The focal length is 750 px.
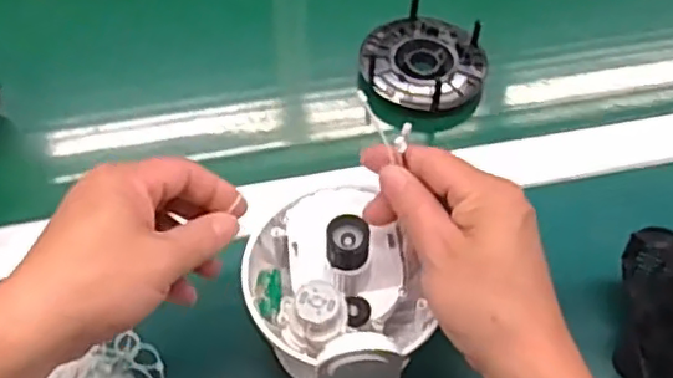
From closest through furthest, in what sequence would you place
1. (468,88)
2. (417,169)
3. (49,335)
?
(49,335)
(417,169)
(468,88)

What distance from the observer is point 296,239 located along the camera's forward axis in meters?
0.446

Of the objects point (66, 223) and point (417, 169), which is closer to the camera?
point (66, 223)

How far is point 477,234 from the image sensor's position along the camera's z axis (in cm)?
36.3

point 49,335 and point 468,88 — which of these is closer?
point 49,335

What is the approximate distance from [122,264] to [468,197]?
0.557 ft

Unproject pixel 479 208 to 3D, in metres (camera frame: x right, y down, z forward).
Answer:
(0.070, 0.009, 0.370)

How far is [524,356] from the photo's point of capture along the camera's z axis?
34.3cm

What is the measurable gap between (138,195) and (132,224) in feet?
0.057

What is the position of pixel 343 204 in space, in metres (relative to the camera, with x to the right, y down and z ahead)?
(0.004, 0.009, 0.455)

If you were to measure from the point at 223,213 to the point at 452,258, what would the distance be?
0.131 m

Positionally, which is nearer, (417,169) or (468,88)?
(417,169)

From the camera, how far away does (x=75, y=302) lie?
1.114 feet

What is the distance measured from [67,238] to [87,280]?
0.074 ft

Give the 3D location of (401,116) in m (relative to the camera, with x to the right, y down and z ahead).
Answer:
(0.051, -0.058, 0.595)

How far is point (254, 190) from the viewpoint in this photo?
544mm

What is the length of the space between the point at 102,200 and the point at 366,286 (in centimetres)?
15.5

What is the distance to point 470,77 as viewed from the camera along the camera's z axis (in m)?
0.597

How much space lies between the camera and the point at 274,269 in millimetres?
451

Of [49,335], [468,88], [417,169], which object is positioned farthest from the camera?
[468,88]

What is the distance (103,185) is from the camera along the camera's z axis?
0.369 metres

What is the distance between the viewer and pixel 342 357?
1.279ft

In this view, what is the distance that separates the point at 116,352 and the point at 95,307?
132 mm
